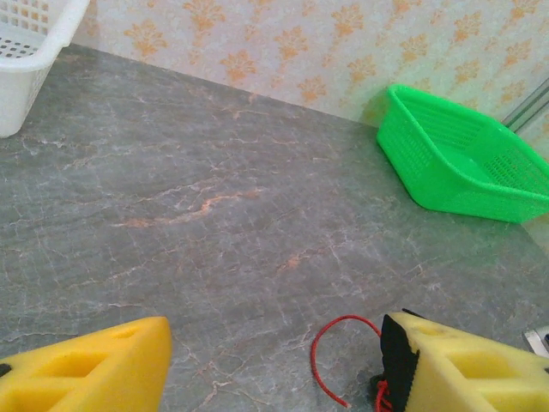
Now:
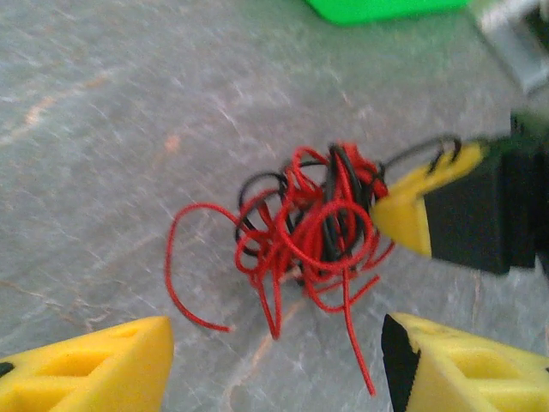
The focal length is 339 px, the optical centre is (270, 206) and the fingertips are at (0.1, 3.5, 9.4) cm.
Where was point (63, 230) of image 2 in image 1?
[210, 301]
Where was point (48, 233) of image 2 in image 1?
[200, 300]
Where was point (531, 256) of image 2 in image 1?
out of view
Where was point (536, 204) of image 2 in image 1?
out of view
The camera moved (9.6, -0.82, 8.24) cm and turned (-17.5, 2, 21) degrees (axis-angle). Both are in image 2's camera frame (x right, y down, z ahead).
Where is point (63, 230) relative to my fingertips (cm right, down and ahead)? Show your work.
Match in image 1: (210, 301)
Lens distortion: small
Corrected for the turn = (210, 301) rotated by (17.5, -2, -21) degrees = (219, 214)
Disparity in x = 219 - 63 = 156 px
Pixels from centre = 219 - 270 = -51 px
Depth = (focal length · move right - pixels from centre · move ahead) / disparity = (339 · 9.6 - (-51) · 8.24) / 156 = (3254.4 - (-420.24)) / 156 = 3674.64 / 156 = 23.6 cm
Right of the camera ≈ -14.7 cm
Down from the camera ≈ 1.7 cm
From the fingertips = (right, down, depth) - fingertips = (-14.7, 1.7, 23.6) - (0.1, 3.5, 9.4) = (-14.8, -1.8, 14.2) cm
Between the fingers? no
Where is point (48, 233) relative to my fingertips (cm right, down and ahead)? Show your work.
Match in image 1: (200, 300)
Lens distortion: small
Corrected for the turn = (200, 300) rotated by (17.5, -2, -21) degrees = (210, 217)
Disparity in x = 210 - 48 = 162 px
Pixels from centre = 210 - 270 = -60 px
Depth = (focal length · move right - pixels from centre · move ahead) / disparity = (339 · 9.6 - (-60) · 8.24) / 162 = (3254.4 - (-494.4)) / 162 = 3748.8 / 162 = 23.1 cm
Right of the camera ≈ -15.3 cm
Down from the camera ≈ 1.9 cm
From the fingertips = (right, down, depth) - fingertips = (-15.3, 1.9, 23.1) - (0.1, 3.5, 9.4) = (-15.4, -1.6, 13.7) cm
Between the fingers? no
